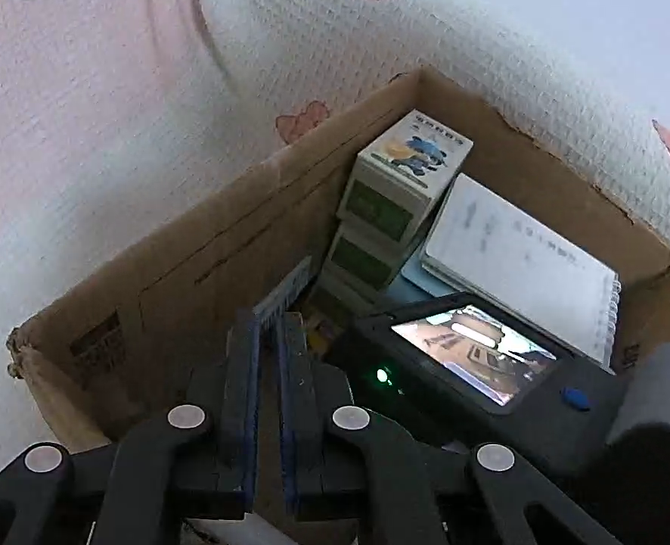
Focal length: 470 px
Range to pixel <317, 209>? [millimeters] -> Pixel <317, 209> sits about 259 millimeters away.
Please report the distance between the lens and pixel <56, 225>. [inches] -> About 12 inches from the camera.
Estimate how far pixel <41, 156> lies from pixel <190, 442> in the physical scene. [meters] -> Roughly 0.34 meters in a straight line.
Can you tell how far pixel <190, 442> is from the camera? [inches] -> Close to 3 inches.
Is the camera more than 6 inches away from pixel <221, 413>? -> No
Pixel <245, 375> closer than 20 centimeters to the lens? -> Yes
